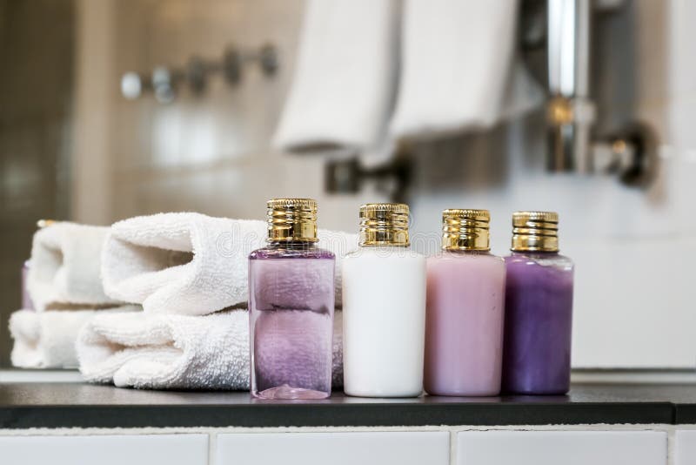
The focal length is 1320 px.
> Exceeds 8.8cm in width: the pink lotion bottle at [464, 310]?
No
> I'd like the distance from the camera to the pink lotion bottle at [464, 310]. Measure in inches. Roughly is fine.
Approx. 26in
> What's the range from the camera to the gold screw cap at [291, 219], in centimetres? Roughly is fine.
Approx. 64cm
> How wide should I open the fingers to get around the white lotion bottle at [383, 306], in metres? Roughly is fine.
Approx. 0.04m
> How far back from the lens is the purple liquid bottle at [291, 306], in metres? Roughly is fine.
Approx. 0.64m
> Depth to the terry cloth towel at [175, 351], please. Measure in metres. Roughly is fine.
Approx. 0.67m
